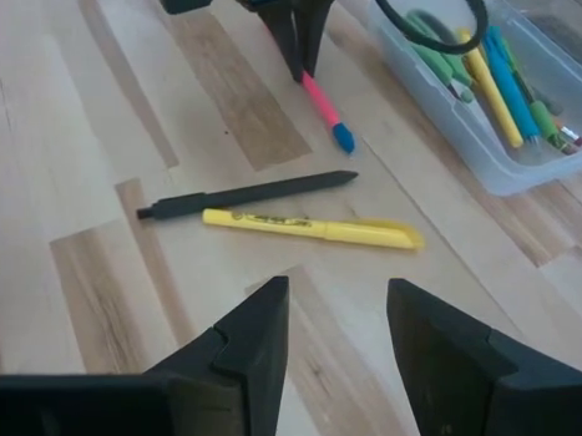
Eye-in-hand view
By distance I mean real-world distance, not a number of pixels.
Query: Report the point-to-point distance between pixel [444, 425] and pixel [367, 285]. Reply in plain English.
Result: About 16.8 centimeters apart.
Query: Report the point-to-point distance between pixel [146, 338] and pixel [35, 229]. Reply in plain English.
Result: About 9.6 centimeters apart.
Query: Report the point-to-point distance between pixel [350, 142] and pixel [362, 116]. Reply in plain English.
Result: About 3.8 centimeters apart.
